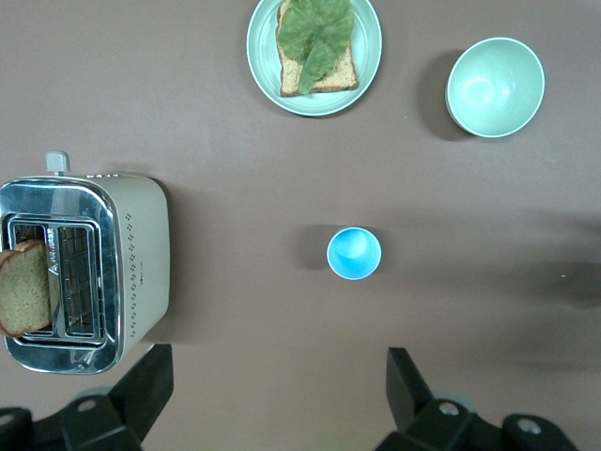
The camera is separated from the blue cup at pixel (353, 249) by 59.6 cm.
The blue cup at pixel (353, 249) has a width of 8.4 cm.
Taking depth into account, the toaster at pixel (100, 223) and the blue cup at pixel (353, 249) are 36.5 cm apart.
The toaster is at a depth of 42.6 cm.
